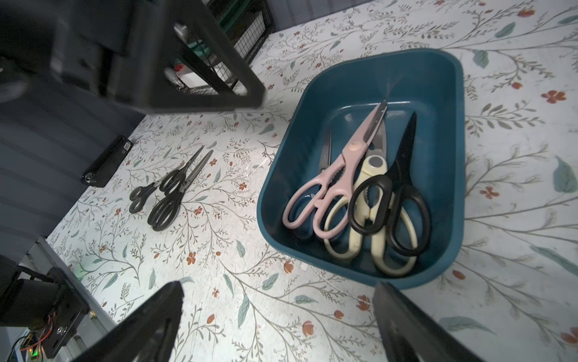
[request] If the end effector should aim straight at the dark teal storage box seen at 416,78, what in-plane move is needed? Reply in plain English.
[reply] To center the dark teal storage box seen at 416,78 on the tool axis, the gripper moves 6.5 inches right and 3.1 inches up.
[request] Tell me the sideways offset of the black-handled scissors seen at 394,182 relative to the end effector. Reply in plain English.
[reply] The arm's lateral step to align the jaws with the black-handled scissors seen at 394,182 is 4.6 inches right.
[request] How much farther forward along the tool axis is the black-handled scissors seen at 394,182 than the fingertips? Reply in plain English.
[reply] The approach depth from the fingertips to the black-handled scissors seen at 394,182 is about 4.9 inches.
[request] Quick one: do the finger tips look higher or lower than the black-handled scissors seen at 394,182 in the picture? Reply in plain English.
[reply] In the picture, the finger tips appear lower than the black-handled scissors seen at 394,182.
